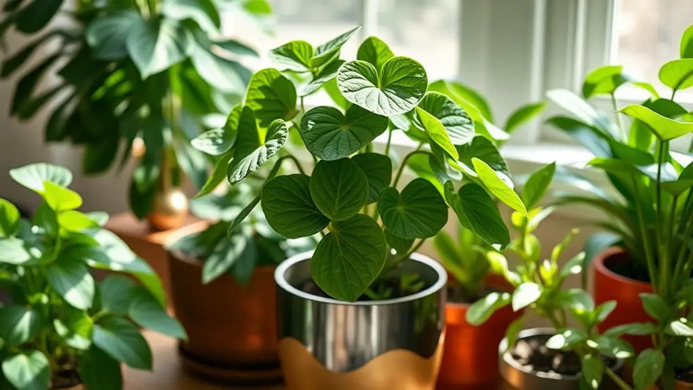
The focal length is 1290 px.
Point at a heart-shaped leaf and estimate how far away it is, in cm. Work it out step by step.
Position in the image: (340, 131)
Edge pixels: (301, 135), (386, 125)
Size in the image = √((386 − 301)² + (135 − 125)²) = 86 px
Actual size ≈ 8.4 cm
Depth = focal length × actual size ÷ size in the image = 1290 × 8.4 ÷ 86 = 126.0 cm
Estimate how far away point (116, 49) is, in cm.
164.9
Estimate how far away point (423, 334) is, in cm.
141.1
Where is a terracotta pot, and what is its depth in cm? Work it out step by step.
Position in the image: (226, 323)
Edge pixels: (176, 252), (268, 381)
Size in the image = √((268 − 176)² + (381 − 252)²) = 158 px
Actual size ≈ 19.9 cm
Depth = focal length × actual size ÷ size in the image = 1290 × 19.9 ÷ 158 = 162.5 cm
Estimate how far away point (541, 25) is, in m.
1.732
